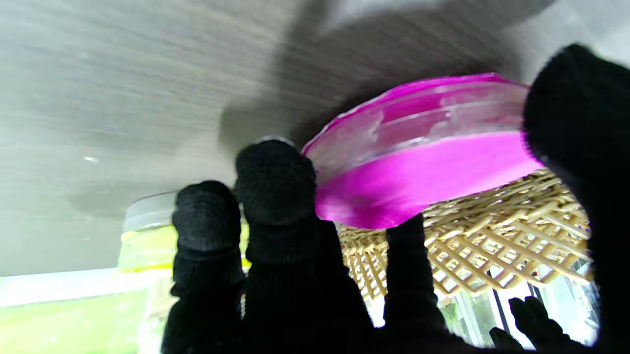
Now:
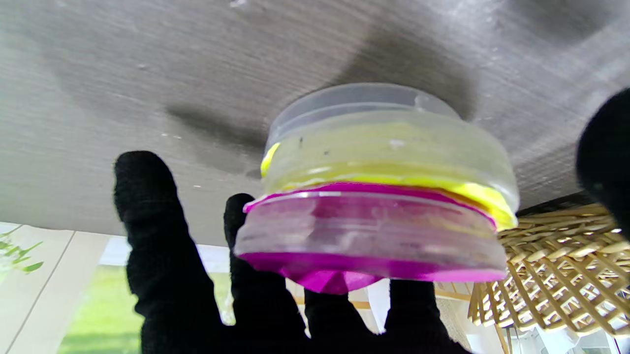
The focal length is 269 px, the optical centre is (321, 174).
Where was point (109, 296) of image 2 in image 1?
[21, 332]
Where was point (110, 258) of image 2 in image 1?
[15, 297]
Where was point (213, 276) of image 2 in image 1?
[131, 293]
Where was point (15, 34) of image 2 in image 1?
out of view
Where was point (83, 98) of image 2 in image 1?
out of view
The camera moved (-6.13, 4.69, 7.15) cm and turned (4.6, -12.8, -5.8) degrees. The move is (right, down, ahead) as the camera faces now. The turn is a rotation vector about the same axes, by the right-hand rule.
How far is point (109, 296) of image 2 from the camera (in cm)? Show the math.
Match in image 1: (21, 332)
Lens distortion: too large to triangulate
Estimated depth ≈ 32.3 cm
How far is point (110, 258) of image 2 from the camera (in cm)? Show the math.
Match in image 1: (15, 297)
Lens distortion: too large to triangulate
Estimated depth ≈ 34.1 cm
